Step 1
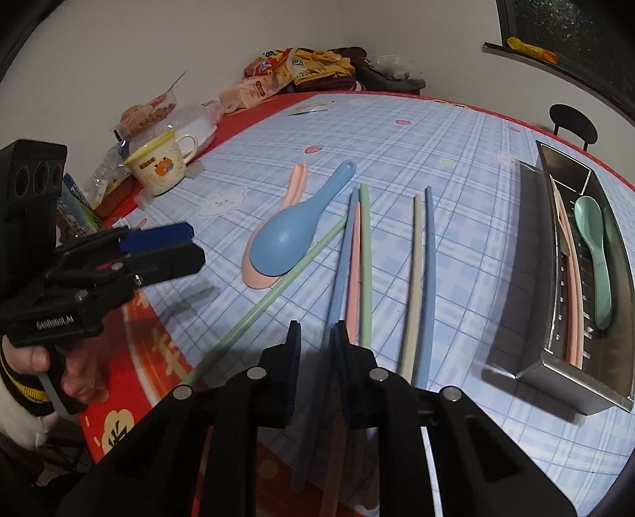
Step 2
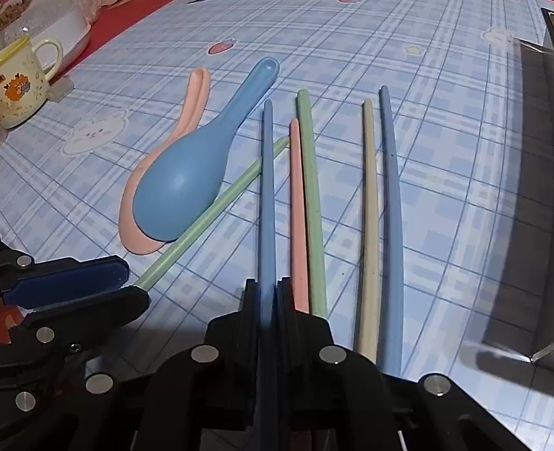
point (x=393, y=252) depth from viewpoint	13.2 cm
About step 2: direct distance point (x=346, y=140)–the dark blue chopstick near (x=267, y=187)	5.2 cm
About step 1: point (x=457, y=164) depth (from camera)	22.4 cm
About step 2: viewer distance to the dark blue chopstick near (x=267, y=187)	16.7 cm
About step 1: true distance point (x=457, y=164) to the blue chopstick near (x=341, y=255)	18.1 cm
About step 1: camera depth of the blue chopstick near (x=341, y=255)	17.4 cm
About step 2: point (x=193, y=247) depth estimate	15.7 cm
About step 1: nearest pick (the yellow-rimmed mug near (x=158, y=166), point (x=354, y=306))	Point (x=354, y=306)
